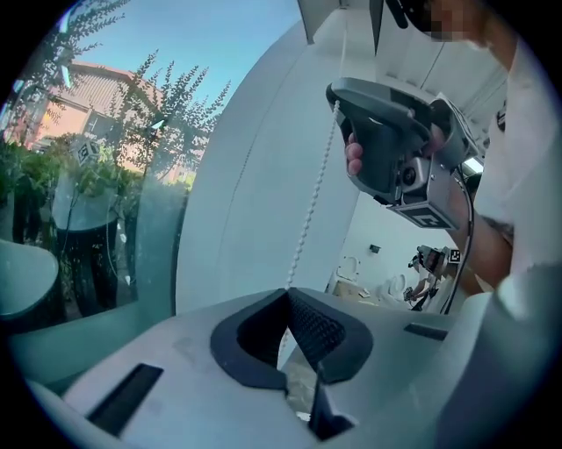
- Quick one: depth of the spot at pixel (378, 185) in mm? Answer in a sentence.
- The spot at pixel (378, 185) sits about 132 mm away.
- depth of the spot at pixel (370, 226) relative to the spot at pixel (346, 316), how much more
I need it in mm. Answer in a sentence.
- The spot at pixel (370, 226) is farther by 2190 mm.
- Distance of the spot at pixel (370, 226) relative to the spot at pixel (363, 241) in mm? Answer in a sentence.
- My estimate is 311 mm.
